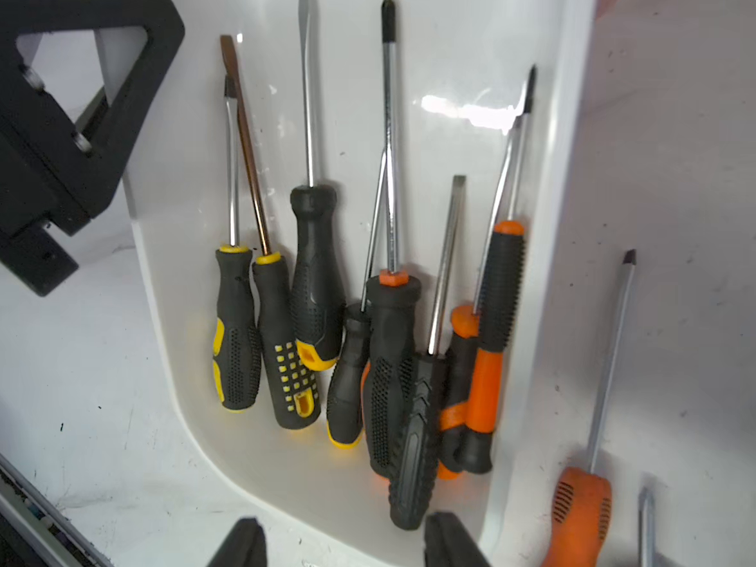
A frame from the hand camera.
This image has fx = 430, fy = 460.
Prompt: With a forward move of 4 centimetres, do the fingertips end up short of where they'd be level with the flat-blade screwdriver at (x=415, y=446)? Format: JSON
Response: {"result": true}

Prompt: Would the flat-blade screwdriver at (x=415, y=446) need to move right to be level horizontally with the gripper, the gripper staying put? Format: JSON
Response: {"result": false}

